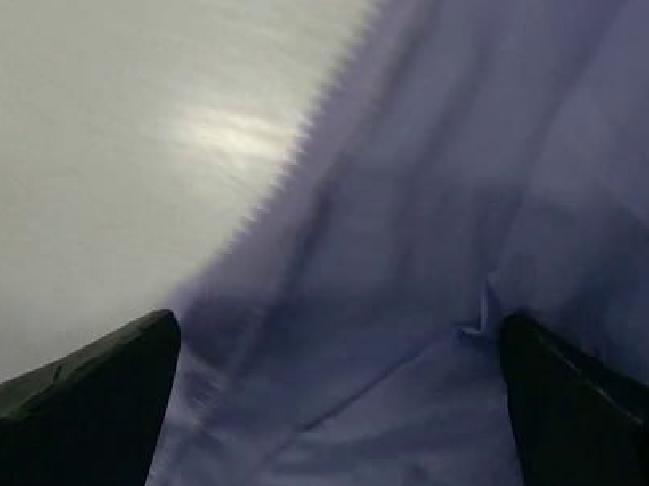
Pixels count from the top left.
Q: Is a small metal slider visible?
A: No
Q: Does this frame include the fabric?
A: Yes
